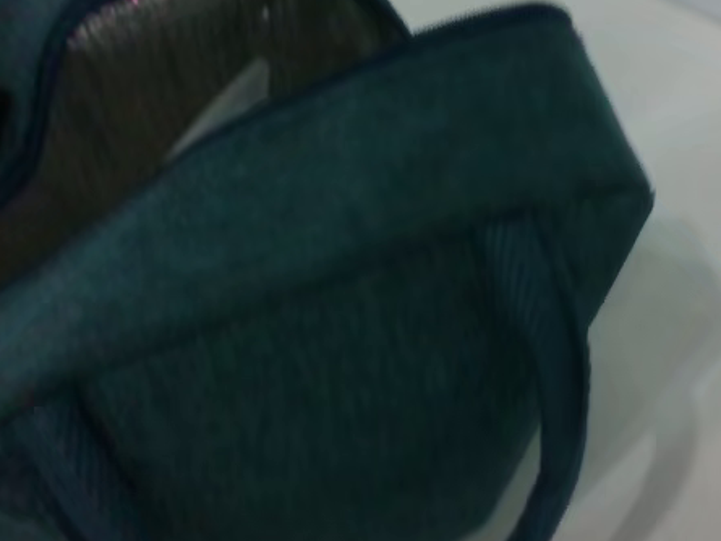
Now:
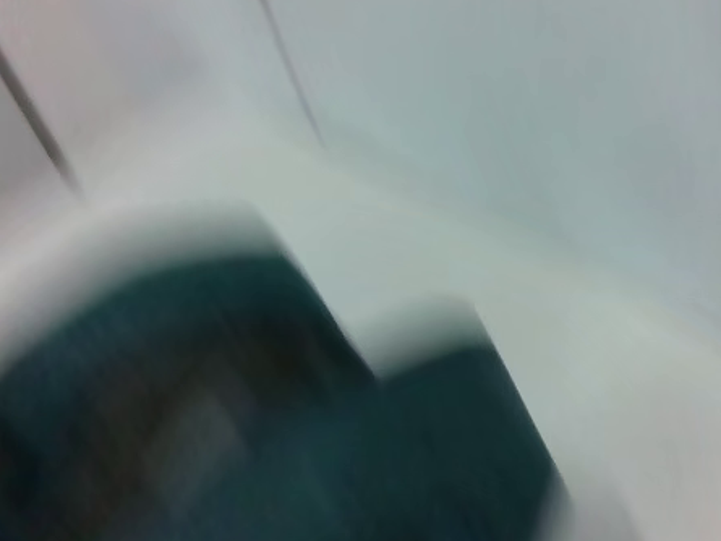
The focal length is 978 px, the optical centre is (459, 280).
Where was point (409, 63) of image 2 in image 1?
out of view
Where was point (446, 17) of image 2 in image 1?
out of view
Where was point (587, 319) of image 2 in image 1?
[705, 135]
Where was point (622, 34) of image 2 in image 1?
out of view
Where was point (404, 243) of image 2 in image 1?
hidden
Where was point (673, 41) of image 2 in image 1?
out of view
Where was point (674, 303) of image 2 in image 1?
out of view
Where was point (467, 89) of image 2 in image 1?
out of view
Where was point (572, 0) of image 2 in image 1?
out of view
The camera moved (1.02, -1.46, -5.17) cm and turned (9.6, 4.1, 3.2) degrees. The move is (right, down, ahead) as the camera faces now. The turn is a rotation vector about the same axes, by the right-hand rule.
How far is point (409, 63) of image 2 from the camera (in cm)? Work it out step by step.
Match in image 1: out of view, so can't triangulate
Estimated depth ≈ 49.7 cm
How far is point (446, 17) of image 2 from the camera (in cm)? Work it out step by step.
Match in image 1: out of view, so can't triangulate
Estimated depth ≈ 44.8 cm
